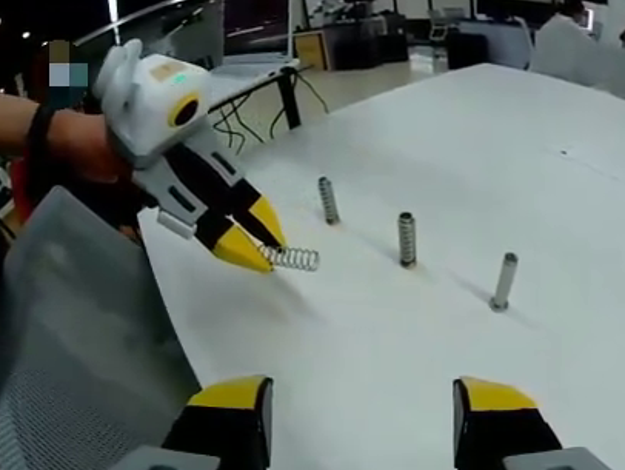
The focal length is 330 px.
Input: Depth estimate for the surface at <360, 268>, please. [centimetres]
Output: 32.1 centimetres
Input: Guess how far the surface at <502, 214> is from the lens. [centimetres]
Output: 33.1 centimetres
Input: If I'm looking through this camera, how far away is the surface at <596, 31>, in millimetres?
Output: 1791 millimetres
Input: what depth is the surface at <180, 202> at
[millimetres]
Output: 229 millimetres
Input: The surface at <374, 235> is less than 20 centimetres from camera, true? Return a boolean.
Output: false
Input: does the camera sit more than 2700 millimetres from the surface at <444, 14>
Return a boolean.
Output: true
